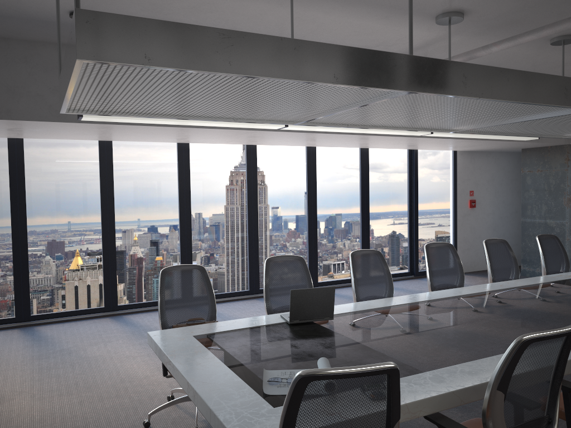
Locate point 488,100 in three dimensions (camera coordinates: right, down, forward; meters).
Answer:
(1.19, -0.67, 2.90)

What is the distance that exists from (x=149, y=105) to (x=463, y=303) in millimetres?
3171

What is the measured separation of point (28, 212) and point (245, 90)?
5.37 m

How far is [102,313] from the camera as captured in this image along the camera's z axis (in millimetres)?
7206

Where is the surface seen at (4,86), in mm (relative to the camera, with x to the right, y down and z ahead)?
(-2793, -1265, 4910)

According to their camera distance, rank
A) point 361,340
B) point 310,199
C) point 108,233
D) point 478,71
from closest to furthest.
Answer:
1. point 478,71
2. point 361,340
3. point 108,233
4. point 310,199

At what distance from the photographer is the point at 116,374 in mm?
4897

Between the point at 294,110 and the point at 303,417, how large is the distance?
203 centimetres

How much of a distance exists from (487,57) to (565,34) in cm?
96

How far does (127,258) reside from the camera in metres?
7.39

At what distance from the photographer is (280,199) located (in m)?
8.52

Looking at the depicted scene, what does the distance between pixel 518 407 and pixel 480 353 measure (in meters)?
0.76

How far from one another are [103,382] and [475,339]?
3.38m

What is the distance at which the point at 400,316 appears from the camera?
4004 mm

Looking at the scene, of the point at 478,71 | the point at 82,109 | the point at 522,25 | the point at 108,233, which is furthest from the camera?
the point at 108,233

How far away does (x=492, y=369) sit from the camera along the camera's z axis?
2.80 m

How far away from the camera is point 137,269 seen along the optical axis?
746 centimetres

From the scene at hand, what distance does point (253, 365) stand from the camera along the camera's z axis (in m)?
2.95

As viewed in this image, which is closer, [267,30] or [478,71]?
[478,71]

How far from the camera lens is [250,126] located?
5089 mm

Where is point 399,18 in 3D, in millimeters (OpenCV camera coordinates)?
(1050, -1800, 4554)

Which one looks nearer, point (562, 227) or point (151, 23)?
point (151, 23)

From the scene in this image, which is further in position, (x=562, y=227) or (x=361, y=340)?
(x=562, y=227)
